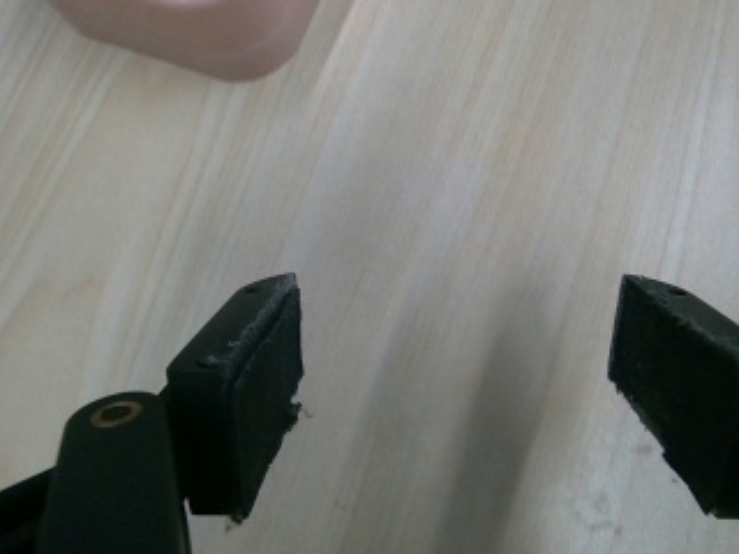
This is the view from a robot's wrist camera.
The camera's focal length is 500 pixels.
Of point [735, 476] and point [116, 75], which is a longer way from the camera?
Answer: point [116, 75]
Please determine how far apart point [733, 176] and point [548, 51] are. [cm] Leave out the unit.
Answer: 6.5
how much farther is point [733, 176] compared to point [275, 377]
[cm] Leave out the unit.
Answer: 4.8
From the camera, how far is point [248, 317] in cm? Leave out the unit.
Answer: 8.2
